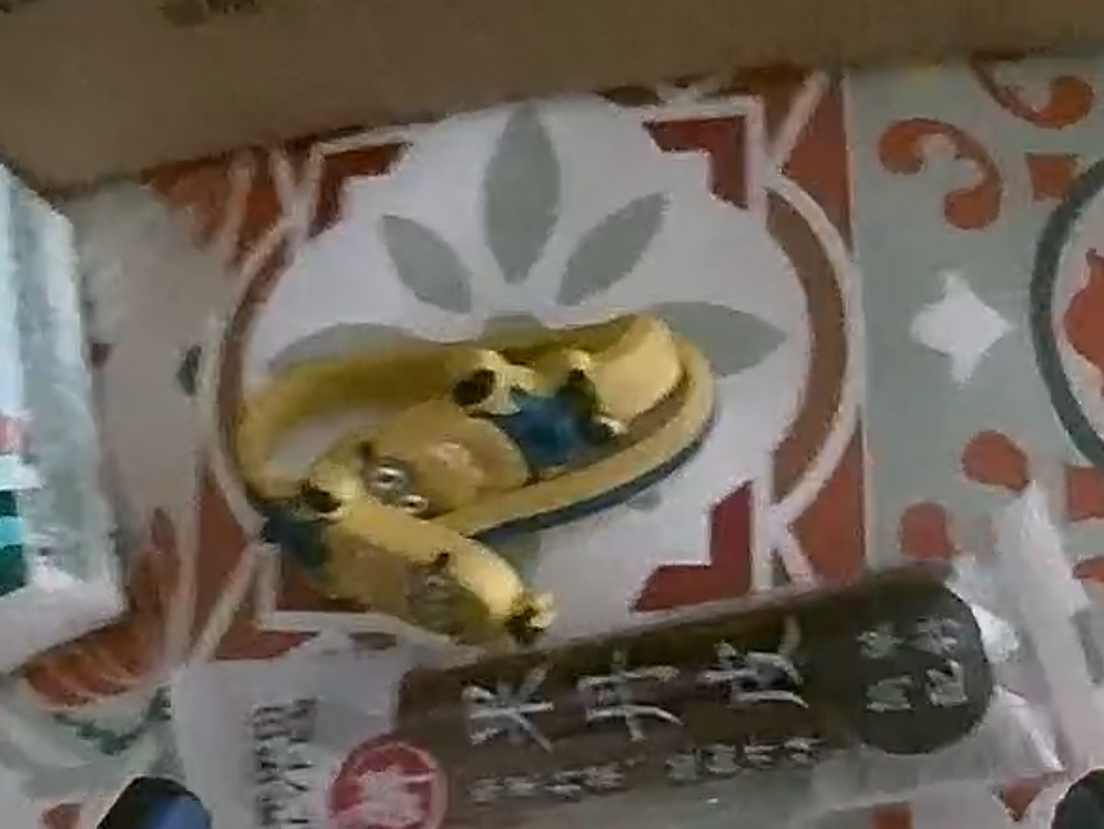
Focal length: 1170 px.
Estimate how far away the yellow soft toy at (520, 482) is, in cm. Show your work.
Real size ≈ 4.9 cm
Edge pixels: (260, 511), (678, 466)
Size in the image = sqrt((678 - 260)^2 + (511 - 466)^2) = 420 px
Depth = focal length * real size / size in the image = 1170 * 4.9 / 420 = 13.7 cm
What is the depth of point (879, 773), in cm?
12.0
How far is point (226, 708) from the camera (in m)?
0.140
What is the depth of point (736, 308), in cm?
14.8
